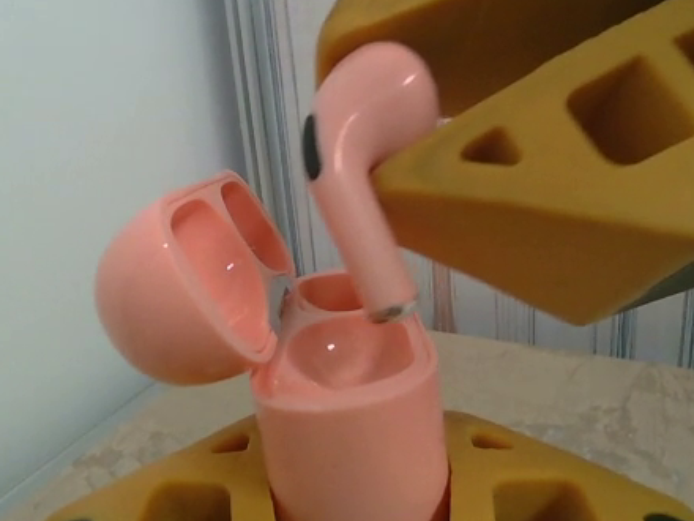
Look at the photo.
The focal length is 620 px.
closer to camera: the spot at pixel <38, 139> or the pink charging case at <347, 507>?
The pink charging case at <347, 507>.
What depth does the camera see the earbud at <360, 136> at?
6.7cm.
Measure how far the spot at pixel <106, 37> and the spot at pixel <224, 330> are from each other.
71.8cm.
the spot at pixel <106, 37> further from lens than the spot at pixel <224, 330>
Yes.
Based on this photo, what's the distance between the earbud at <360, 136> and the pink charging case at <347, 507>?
3.8cm.
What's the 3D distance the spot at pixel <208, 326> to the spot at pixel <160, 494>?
2.4cm.
